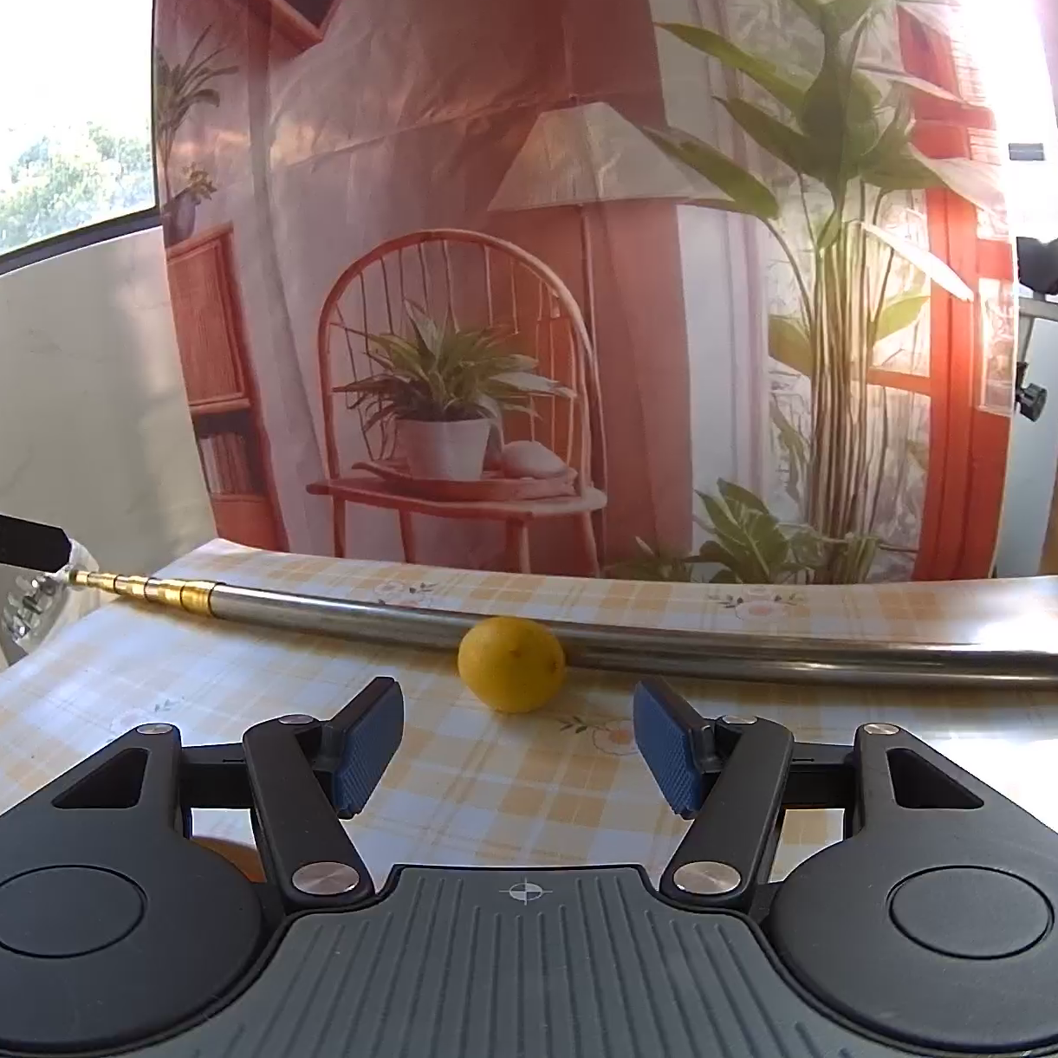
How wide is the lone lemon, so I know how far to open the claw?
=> The lone lemon is approximately 2 inches in width.
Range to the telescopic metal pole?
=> The depth at the telescopic metal pole is 14 inches.
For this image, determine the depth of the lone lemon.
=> From where the picture was taken, the lone lemon is about 13 inches away.
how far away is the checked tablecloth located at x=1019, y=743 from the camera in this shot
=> Seen from the camera, the checked tablecloth lies at a depth of 10 inches.
